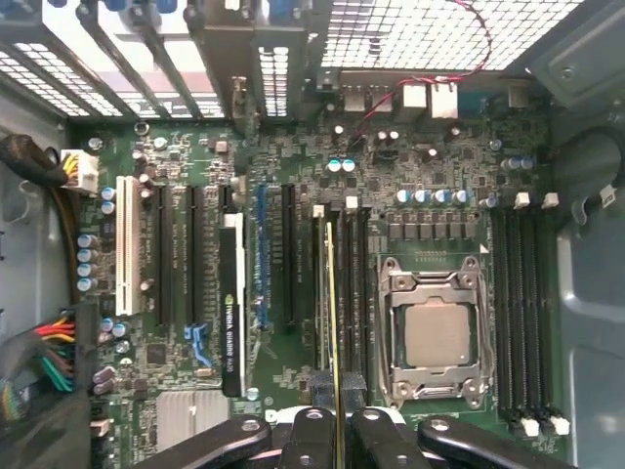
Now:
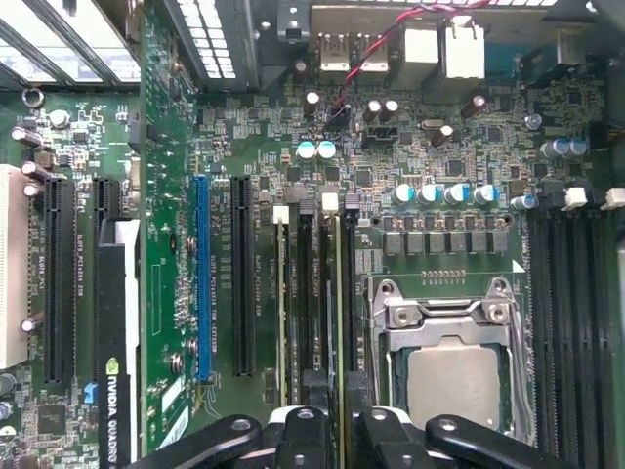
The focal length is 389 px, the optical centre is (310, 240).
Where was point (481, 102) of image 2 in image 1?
[457, 132]
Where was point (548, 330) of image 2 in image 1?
[505, 294]
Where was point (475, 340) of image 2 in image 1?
[452, 300]
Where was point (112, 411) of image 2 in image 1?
[229, 326]
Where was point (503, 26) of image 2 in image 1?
[470, 82]
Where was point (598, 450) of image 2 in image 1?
[538, 378]
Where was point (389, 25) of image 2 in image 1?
[393, 85]
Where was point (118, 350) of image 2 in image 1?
[233, 289]
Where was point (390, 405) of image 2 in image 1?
[392, 345]
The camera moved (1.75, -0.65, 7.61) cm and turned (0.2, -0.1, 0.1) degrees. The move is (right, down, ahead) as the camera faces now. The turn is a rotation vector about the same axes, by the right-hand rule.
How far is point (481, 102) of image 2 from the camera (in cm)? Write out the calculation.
In image 1: (457, 132)
Lens distortion: small
Corrected for the turn = (457, 132) rotated by (-0.2, 0.1, -0.1) degrees = (457, 133)
Shift in y = 133 − 102 = 31 px
Pixels from centre = 133 − 240 = -107 px
Depth = (focal length × move down − pixels from centre × move ahead) ÷ shift = (389 × (-0.65) − (-107) × 7.61) ÷ 31 = (-252.85 − (-814.27)) ÷ 31 = 561.42 ÷ 31 = 18.1 cm
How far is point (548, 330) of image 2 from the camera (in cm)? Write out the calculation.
In image 1: (505, 294)
Lens distortion: small
Corrected for the turn = (505, 294) rotated by (-0.2, 0.1, -0.1) degrees = (506, 295)
Shift in x = 506 − 548 = -42 px
Pixels from centre = 506 − 310 = 196 px
Depth = (focal length × move right − pixels from centre × move ahead) ÷ shift = (389 × 1.75 − 196 × 7.61) ÷ (-42) = (680.75 − 1491.56) ÷ (-42) = -810.81 ÷ (-42) = 19.3 cm
